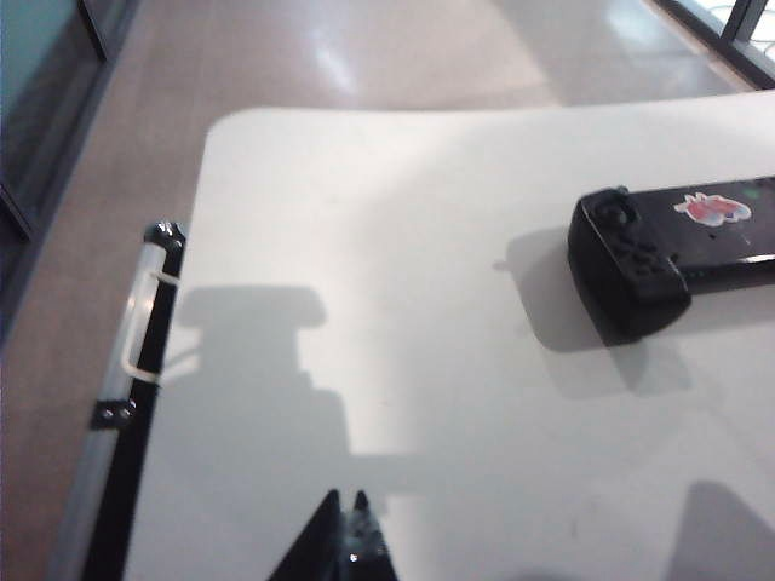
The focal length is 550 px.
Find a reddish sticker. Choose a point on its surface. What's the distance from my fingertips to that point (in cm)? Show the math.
Where the fingertips would meet: pixel (344, 512), depth ~ 9.5 cm
Reddish sticker: pixel (711, 211), depth ~ 38.6 cm
Forward = object depth - fingertip depth = 38.6 - 9.5 = 29.1 cm
Right of the fingertips ~ 22.8 cm
Down from the fingertips ~ -9.4 cm
Distance = sqrt(forward**2 + right**2 + down**2) = sqrt(29.1**2 + 22.8**2 + (-9.4)**2) = 38.1 cm
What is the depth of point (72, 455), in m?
1.031
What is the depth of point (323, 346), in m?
0.341
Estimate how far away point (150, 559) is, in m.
0.259
